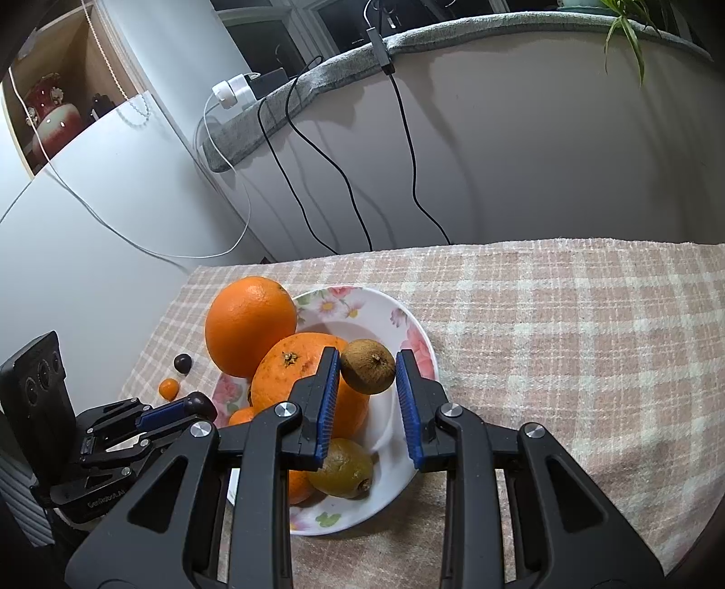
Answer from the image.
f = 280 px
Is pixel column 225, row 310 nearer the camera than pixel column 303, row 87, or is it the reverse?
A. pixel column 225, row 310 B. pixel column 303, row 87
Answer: A.
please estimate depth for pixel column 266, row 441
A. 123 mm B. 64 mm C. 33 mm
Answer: B.
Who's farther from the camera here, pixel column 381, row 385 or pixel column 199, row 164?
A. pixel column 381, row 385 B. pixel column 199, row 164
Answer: B.
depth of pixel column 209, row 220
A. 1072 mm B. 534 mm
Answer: B.
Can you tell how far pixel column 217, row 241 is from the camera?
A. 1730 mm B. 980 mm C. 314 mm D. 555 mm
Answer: D.
